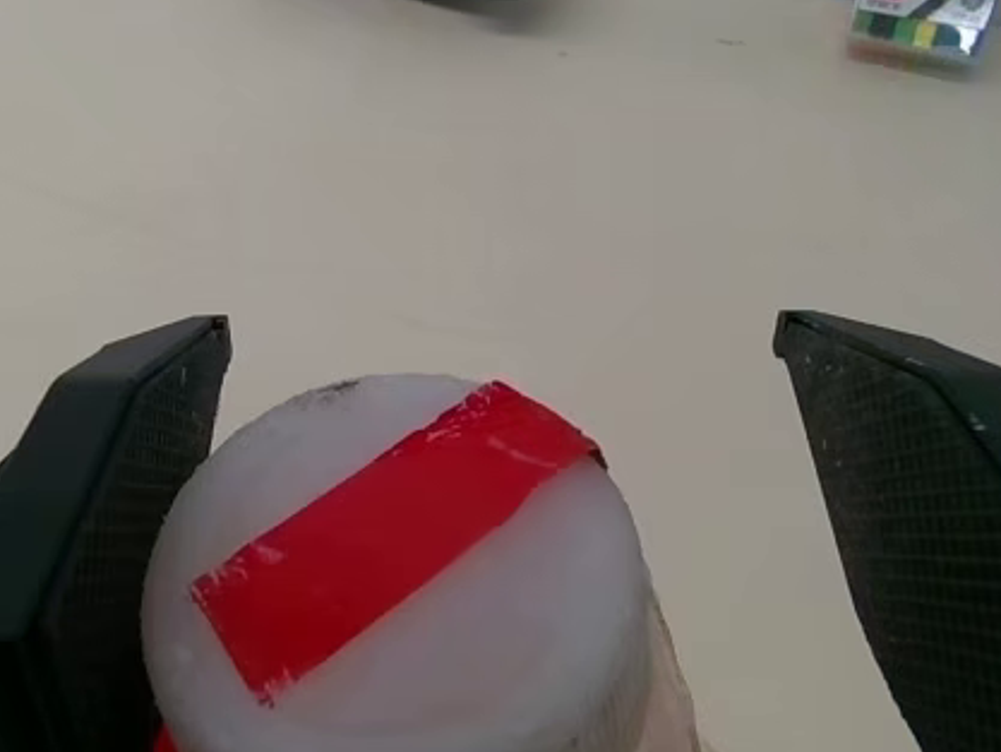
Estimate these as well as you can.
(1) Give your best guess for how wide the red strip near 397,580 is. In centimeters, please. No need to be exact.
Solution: 1cm
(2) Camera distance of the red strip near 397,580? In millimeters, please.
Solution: 70mm
